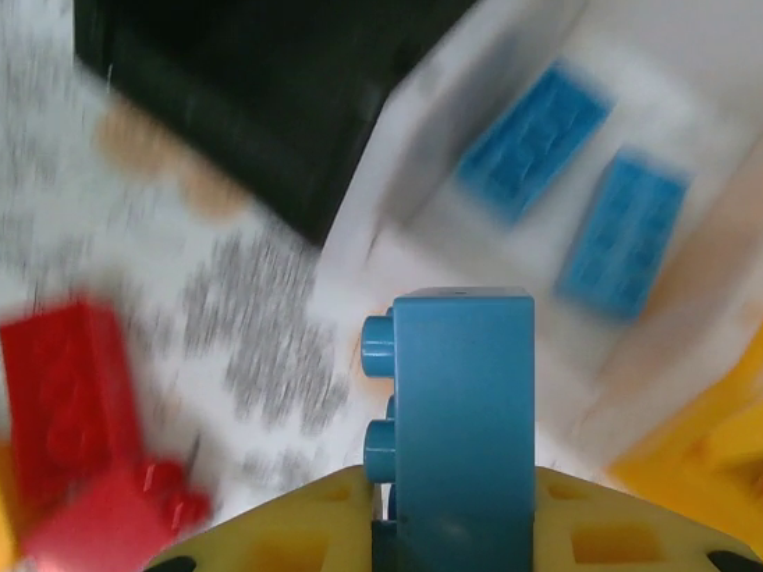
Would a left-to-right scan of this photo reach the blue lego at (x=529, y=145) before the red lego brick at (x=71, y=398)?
No
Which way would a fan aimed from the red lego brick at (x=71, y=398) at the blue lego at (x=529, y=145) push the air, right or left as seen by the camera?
Right
